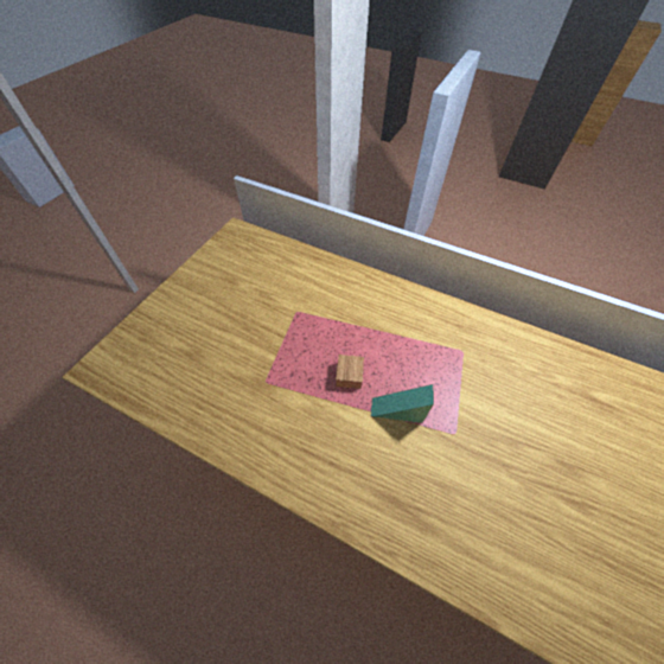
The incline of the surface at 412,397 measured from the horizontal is 41 deg.
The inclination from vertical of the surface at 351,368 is 90 deg.
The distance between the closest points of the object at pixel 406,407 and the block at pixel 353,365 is 1.6 inches.
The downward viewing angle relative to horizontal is 55 deg.
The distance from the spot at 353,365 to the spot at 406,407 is 7.5 inches.
